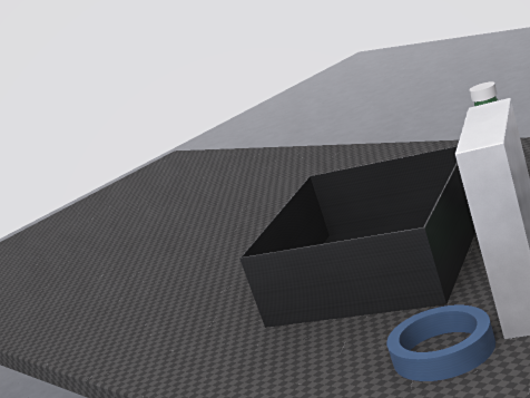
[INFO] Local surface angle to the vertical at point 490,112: 90°
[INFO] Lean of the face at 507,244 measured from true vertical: 0°
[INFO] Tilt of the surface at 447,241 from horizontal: 90°
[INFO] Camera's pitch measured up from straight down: 74°
